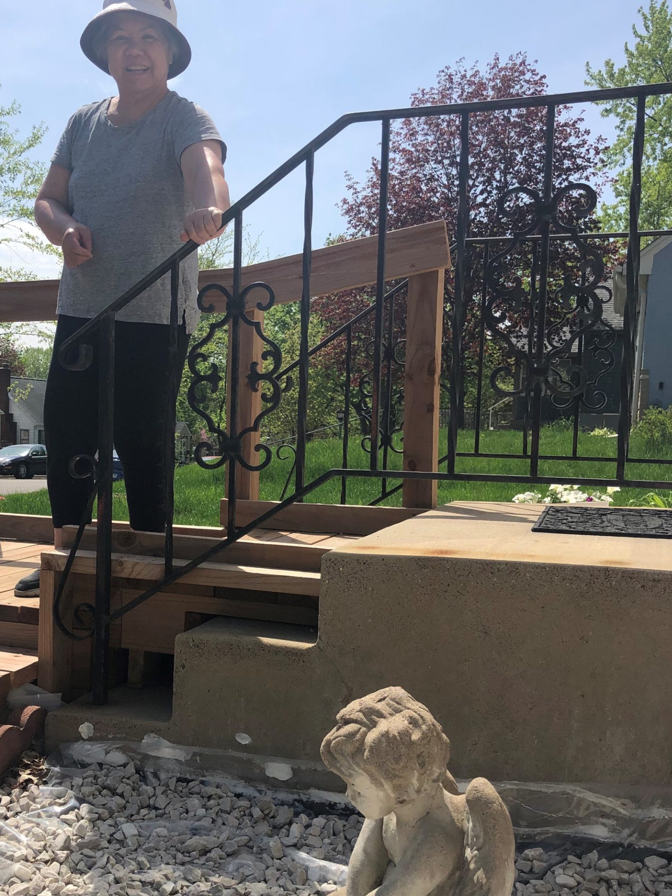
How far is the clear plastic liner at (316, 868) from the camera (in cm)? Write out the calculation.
Opposite edges: (285, 854), (346, 874)
True span: about 15.4 cm
Span in pixels = sqrt((346 - 285)^2 + (874 - 854)^2) = 64 px
Focal length: about 850 px
Depth = focal length * true span / span in pixels = 850 * 15.4 / 64 = 204.5 cm
